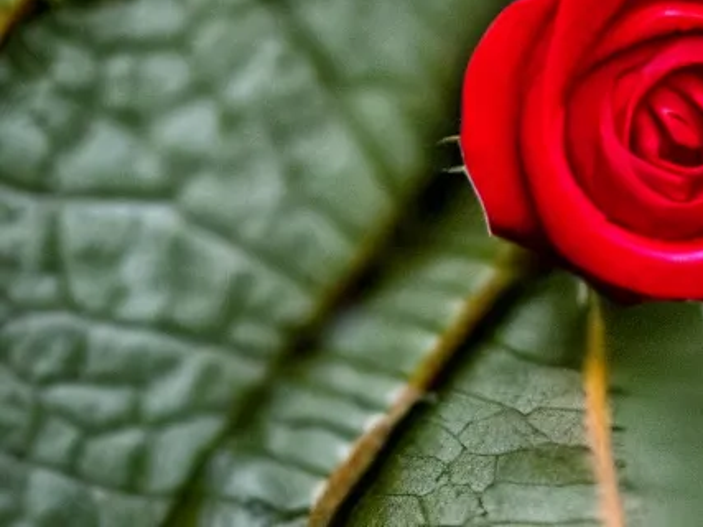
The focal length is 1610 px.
The distance from the camera to the rose center swirl is 121mm.
The rose outer petal at [502, 112] and the rose center swirl at [672, 134] are 13mm apart.
